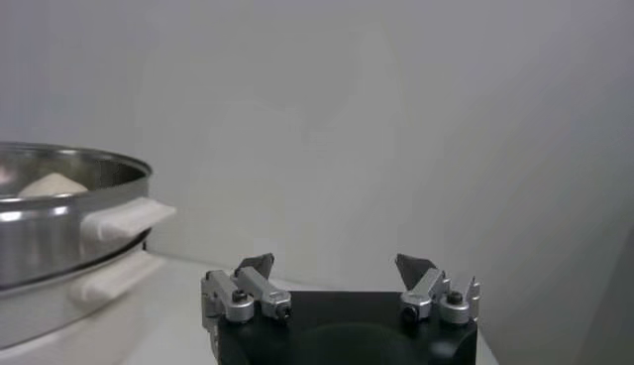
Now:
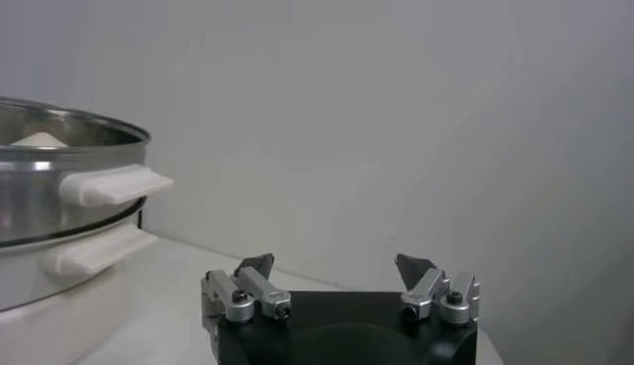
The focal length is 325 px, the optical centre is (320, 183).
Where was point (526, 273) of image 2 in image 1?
[512, 263]
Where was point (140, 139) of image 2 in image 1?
[143, 173]
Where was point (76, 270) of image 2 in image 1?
[100, 296]
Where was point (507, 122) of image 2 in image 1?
[481, 124]
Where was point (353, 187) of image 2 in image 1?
[344, 196]
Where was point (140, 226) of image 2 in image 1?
[145, 247]
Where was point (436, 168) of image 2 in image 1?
[419, 171]
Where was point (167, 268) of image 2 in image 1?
[177, 285]
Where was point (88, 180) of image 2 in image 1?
[104, 218]
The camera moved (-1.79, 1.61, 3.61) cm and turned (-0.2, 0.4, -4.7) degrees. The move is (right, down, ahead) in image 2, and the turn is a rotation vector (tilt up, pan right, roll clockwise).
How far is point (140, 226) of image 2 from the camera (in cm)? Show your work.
In image 1: (145, 247)
Lens distortion: small
Corrected for the turn = (145, 247) rotated by (0.2, -0.4, 4.7) degrees = (138, 231)
Shift in y = 231 - 226 = 5 px, too small to triangulate
Depth by eye ~ 61.8 cm
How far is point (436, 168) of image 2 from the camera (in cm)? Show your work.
In image 1: (419, 171)
Lens distortion: small
Corrected for the turn = (419, 171) rotated by (0.2, -0.4, 4.7) degrees = (417, 178)
Shift in x = 417 - 436 = -19 px
Pixels from centre = 417 - 320 = 97 px
Depth = (focal length * move right - pixels from centre * move ahead) / shift = (325 * (-1.79) - 97 * 3.61) / (-19) = (-581.75 - 350.17) / (-19) = -931.92 / (-19) = 49.0 cm
